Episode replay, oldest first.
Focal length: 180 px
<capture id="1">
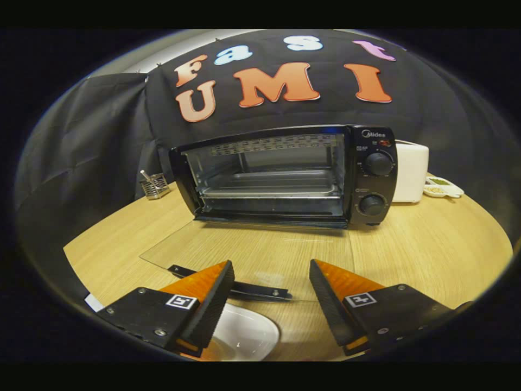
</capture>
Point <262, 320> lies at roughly 14 cm from the camera.
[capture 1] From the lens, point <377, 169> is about 19 cm away.
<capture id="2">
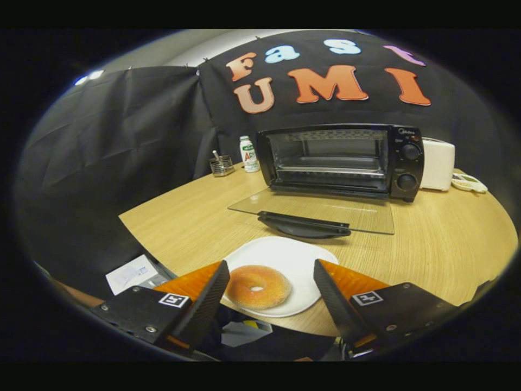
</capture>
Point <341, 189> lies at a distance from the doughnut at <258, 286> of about 30 cm.
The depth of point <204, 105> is 114 cm.
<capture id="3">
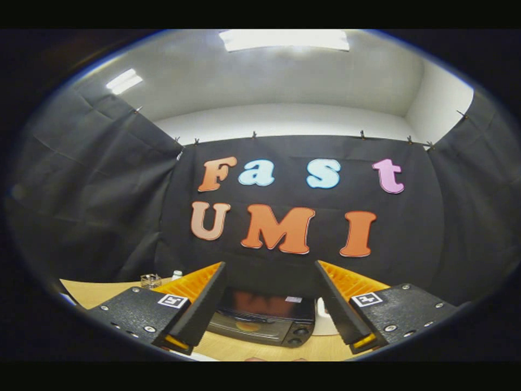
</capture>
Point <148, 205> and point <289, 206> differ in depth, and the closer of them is point <289, 206>.
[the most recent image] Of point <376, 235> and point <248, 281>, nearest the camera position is point <376, 235>.
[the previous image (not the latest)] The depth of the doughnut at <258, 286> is 17 cm.
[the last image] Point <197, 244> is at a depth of 102 cm.
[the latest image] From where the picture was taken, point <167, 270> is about 104 cm away.
